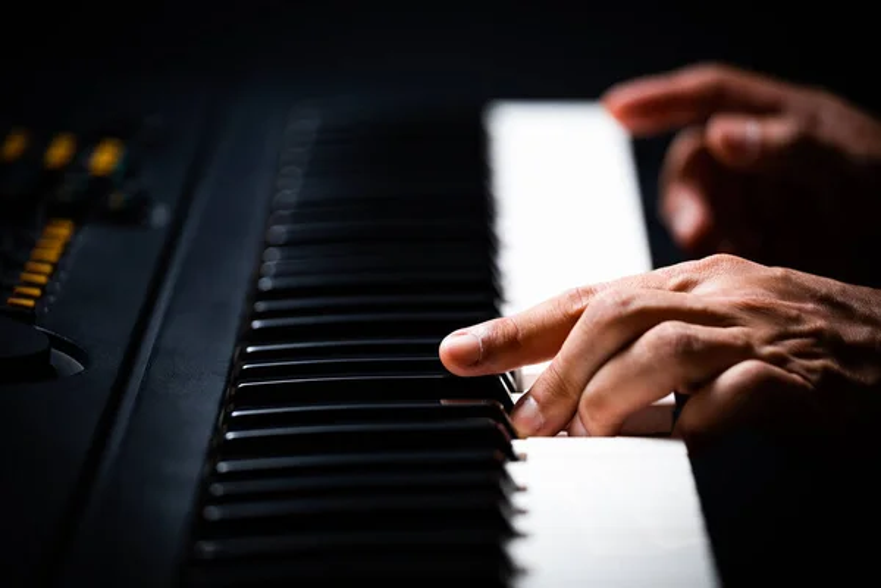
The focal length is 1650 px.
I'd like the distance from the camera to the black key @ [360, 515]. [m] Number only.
0.471
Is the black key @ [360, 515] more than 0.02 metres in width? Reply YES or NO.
NO
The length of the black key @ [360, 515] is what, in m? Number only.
0.088
